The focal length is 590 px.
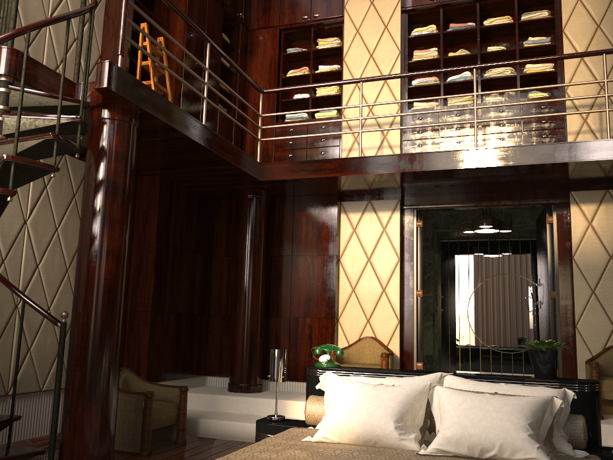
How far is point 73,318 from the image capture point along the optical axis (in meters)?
3.47

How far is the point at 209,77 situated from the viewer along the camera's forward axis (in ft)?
18.9

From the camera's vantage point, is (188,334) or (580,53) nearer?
(580,53)

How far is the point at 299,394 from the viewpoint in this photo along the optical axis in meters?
5.36

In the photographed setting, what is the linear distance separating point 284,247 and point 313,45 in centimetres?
227

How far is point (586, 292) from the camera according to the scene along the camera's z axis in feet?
16.4

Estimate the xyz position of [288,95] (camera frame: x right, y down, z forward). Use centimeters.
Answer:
(-20, -153, 664)

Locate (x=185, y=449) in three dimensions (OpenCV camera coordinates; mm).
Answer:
(-864, 1572, 4169)

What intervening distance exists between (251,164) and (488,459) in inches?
135

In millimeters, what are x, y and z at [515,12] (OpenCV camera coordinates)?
(2034, -2118, 5725)

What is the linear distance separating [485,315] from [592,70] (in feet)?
10.0

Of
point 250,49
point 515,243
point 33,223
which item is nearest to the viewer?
point 33,223

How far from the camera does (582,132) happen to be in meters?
5.22

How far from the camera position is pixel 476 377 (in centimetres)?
308

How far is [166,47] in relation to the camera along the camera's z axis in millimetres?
5372

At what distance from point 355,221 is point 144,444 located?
9.42 ft

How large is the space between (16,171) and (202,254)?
121 inches

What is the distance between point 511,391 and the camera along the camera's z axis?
277cm

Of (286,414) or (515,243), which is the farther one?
(515,243)

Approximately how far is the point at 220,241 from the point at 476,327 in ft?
10.7

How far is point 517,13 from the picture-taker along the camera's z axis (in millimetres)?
5973

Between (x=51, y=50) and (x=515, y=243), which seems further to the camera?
(x=515, y=243)

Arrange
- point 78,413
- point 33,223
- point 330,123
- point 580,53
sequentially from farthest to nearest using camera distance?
1. point 330,123
2. point 580,53
3. point 33,223
4. point 78,413
